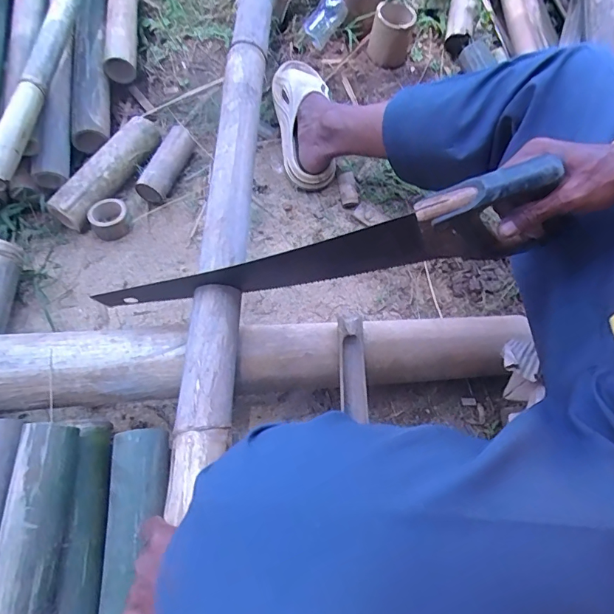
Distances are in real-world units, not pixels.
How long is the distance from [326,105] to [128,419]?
0.584 metres

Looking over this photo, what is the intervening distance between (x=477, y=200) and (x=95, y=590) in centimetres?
54.3

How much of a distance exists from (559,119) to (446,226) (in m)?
0.196

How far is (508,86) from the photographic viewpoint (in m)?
0.508

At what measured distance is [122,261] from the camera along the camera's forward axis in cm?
73.5

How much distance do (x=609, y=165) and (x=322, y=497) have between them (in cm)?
36.3

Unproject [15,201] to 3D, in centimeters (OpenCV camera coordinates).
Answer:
(-51.3, -18.6, 76.2)

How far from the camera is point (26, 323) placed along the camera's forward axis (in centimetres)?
66.4

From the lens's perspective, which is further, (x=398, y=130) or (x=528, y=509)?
(x=398, y=130)

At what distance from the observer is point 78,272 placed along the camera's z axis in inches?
28.28

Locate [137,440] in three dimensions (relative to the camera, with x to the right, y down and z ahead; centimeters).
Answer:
(-19.3, 15.2, 49.5)

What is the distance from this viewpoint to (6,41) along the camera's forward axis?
2.556ft

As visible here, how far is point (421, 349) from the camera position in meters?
0.578

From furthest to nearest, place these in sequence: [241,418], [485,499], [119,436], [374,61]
[374,61] → [241,418] → [119,436] → [485,499]

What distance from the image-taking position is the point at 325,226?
75.8 cm

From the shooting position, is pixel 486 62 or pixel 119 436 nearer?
pixel 119 436

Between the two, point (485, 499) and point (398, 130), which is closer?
point (485, 499)

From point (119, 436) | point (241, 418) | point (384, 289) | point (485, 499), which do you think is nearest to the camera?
point (485, 499)

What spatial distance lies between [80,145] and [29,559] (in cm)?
67.5

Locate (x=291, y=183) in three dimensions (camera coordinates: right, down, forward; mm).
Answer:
(-28, -225, 790)

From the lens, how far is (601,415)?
1.048 ft

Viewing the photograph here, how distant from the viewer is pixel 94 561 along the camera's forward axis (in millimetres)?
463

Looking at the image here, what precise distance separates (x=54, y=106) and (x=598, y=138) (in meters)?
0.818
